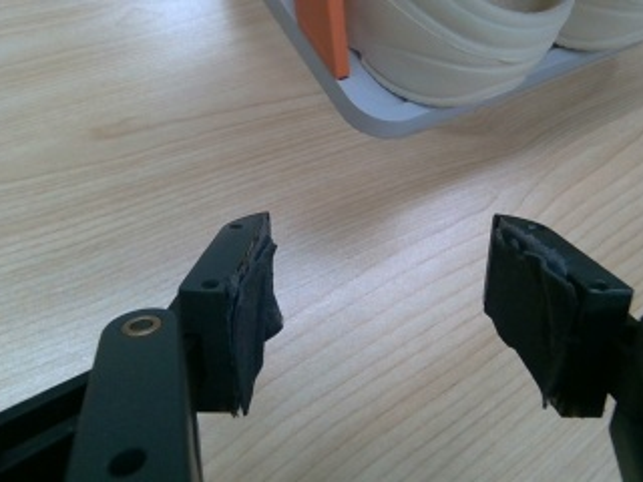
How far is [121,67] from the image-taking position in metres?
0.193

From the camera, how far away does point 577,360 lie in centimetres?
7.2

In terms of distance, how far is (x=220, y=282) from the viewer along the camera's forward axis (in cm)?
7.5

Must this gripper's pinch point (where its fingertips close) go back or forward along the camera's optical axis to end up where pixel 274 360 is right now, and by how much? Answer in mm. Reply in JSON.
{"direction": "forward", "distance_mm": 41}

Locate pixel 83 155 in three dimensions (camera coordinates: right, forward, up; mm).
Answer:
(-92, 172, 33)

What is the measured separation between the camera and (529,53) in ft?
0.568

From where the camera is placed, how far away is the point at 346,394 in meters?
0.152

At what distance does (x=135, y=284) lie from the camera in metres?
0.155

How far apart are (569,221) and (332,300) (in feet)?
0.404

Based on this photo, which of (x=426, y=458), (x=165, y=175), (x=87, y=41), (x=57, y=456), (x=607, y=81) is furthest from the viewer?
(x=607, y=81)

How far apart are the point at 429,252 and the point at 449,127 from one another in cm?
7.0

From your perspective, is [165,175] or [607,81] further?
[607,81]

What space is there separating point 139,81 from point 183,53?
0.084ft

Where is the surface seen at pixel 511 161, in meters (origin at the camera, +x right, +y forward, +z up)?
(0.093, 0.211, 0.039)

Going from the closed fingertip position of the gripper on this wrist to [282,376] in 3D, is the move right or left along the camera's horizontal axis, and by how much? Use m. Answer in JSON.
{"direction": "left", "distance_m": 0.027}

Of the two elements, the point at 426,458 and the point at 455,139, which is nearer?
the point at 426,458

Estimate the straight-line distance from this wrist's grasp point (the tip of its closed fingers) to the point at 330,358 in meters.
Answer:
0.061

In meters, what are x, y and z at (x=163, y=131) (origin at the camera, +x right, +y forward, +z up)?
(-0.065, 0.183, 0.045)

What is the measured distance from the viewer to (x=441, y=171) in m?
0.200

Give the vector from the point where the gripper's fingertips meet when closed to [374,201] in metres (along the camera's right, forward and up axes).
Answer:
(0.009, 0.076, 0.019)

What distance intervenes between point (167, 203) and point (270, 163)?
4.5 cm

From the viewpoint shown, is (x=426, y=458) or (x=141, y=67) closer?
(x=426, y=458)

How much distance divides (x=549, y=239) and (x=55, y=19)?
8.72 inches

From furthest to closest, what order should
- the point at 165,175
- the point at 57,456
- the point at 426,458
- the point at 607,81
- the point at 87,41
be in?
1. the point at 607,81
2. the point at 87,41
3. the point at 165,175
4. the point at 426,458
5. the point at 57,456

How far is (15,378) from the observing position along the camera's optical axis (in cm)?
13.7

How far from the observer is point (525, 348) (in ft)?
0.283

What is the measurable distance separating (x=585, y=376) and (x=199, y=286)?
0.222 feet
